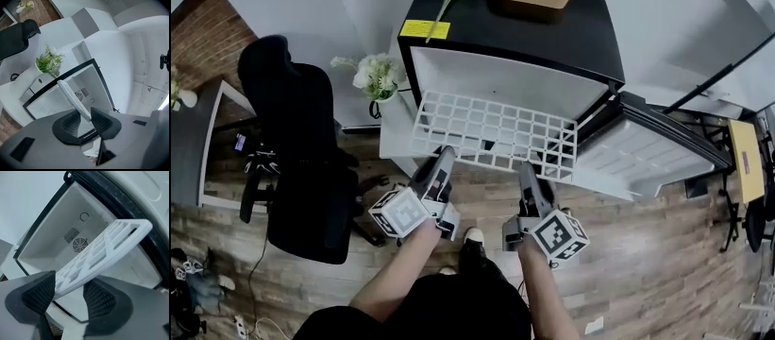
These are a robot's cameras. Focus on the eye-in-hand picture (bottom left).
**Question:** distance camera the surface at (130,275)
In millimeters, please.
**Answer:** 386 millimeters

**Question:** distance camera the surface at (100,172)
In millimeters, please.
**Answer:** 111 millimeters

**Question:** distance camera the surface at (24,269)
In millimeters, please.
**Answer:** 306 millimeters

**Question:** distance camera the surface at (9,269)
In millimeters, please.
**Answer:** 686 millimeters

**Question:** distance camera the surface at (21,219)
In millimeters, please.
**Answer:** 586 millimeters

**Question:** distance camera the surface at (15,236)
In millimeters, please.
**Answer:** 625 millimeters

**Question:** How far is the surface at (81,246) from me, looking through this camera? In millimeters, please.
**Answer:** 436 millimeters

